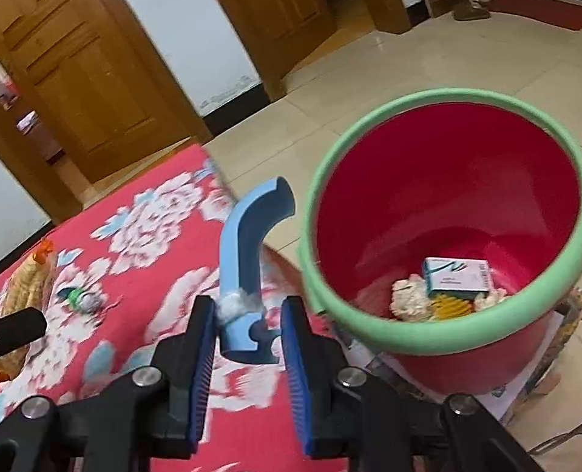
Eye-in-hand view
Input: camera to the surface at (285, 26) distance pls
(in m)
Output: Its depth is about 1.982 m.
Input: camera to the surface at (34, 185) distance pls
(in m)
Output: Its depth is about 1.578 m.
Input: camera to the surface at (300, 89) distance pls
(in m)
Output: Its depth is about 1.825 m.
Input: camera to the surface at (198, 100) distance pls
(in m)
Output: Its depth is about 1.699 m.
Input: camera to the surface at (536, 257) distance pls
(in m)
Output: Its depth is about 0.358 m.
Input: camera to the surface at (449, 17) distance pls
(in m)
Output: Its depth is about 1.798 m.
